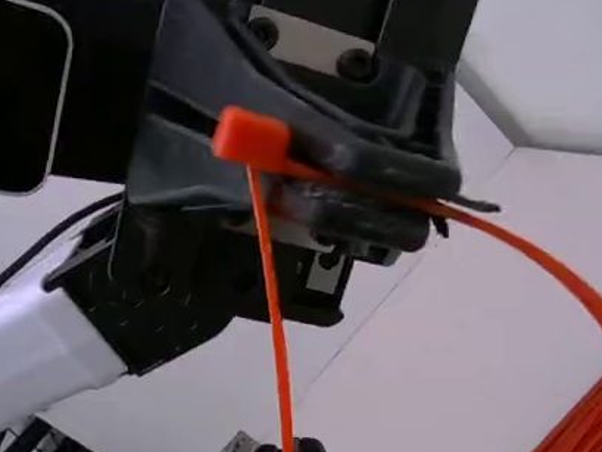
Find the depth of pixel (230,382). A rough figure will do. about 0.86 m
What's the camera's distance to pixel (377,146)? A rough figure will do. about 0.07 m
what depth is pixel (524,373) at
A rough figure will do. about 0.60 m
